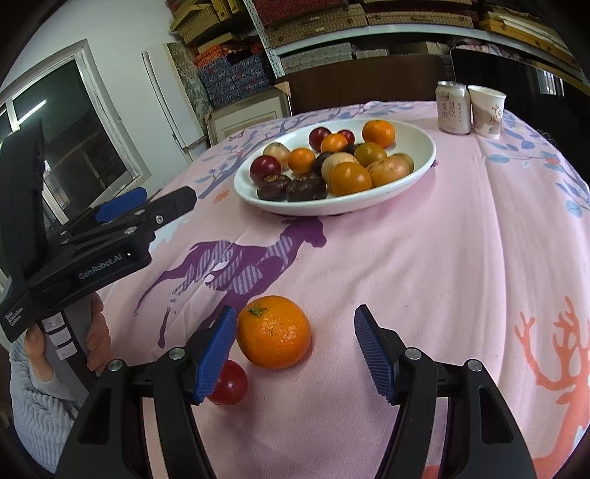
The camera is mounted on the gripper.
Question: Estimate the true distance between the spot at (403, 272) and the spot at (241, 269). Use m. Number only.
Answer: 0.140

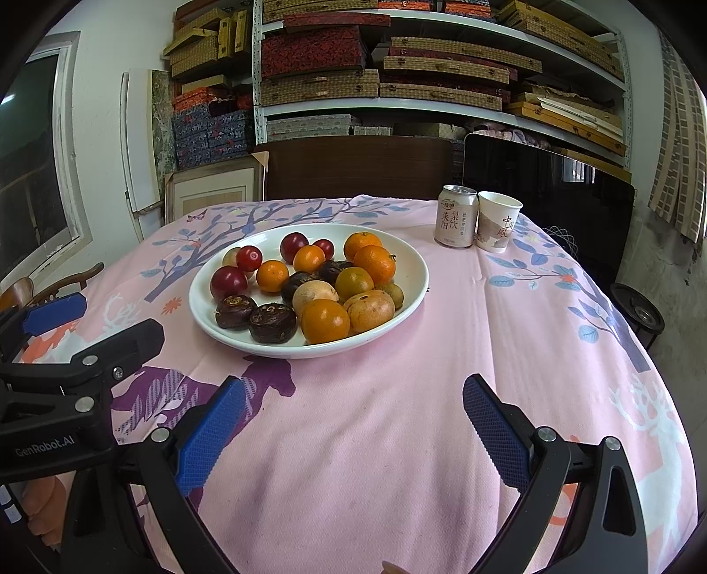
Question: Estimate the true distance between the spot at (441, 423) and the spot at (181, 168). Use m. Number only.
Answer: 1.744

